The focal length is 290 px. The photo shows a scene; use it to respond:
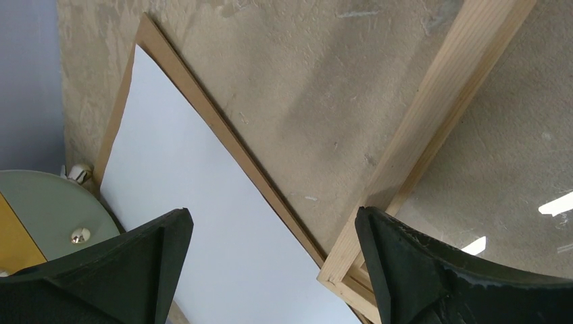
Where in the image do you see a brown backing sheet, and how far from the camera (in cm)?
(216, 128), 21.9 cm

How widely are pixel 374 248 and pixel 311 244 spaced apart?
87mm

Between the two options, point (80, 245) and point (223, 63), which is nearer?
point (223, 63)

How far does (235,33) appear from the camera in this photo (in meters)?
0.182

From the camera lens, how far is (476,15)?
0.328 feet

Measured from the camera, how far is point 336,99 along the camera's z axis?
0.526ft

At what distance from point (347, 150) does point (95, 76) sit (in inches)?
11.36

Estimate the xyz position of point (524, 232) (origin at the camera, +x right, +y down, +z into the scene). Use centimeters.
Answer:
(10.8, 3.1, 13.3)

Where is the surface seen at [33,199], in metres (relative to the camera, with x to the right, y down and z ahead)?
(-0.303, 0.041, 0.338)

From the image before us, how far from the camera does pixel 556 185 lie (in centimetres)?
12.0

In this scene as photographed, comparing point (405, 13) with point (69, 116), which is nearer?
point (405, 13)

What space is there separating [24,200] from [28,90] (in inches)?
5.82

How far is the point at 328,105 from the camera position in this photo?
0.541ft

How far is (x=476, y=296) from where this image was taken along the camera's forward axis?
2.39 inches

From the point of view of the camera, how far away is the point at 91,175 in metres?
0.402

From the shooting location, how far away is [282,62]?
0.171 metres

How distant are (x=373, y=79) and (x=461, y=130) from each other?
0.048 metres

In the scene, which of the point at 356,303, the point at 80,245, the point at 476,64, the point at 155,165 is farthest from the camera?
the point at 80,245
